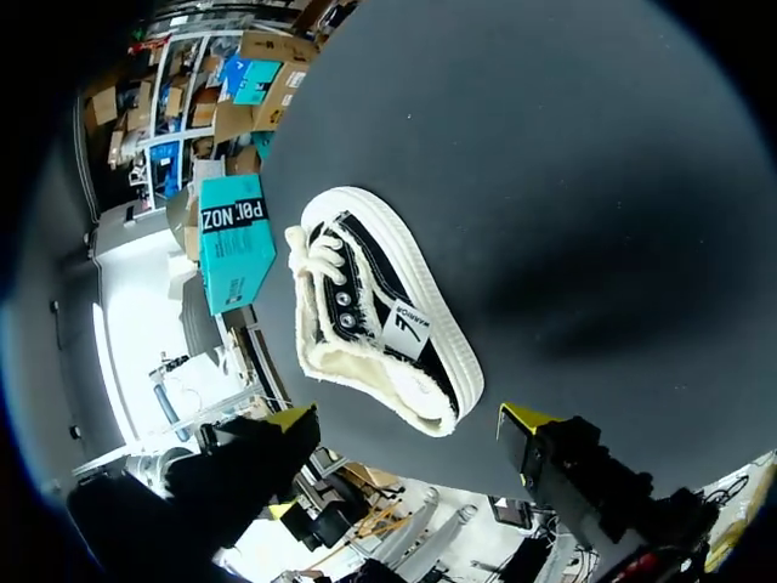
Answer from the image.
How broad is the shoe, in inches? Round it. 5 inches.
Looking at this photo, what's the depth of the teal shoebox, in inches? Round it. 16 inches.
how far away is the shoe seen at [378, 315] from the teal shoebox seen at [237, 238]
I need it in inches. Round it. 16 inches.
